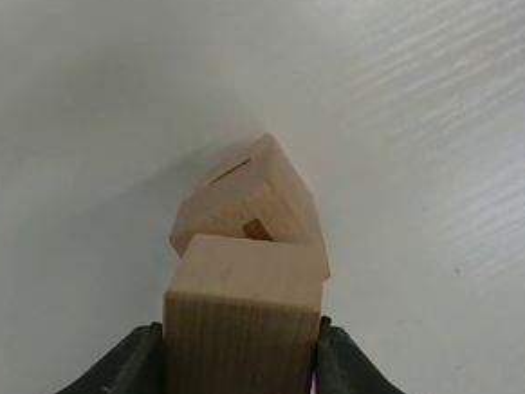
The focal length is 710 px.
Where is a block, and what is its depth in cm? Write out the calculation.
Position in the image: (240, 302)
Edge pixels: (165, 324), (315, 342)
Size in the image = √((315 − 165)² + (342 − 324)²) = 151 px
Physical size ≈ 2.9 cm
Depth = focal length × physical size / size in the image = 710 × 2.9 / 151 = 13.6 cm
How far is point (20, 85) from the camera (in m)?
0.243
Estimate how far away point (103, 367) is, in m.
0.114
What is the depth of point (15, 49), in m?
0.238
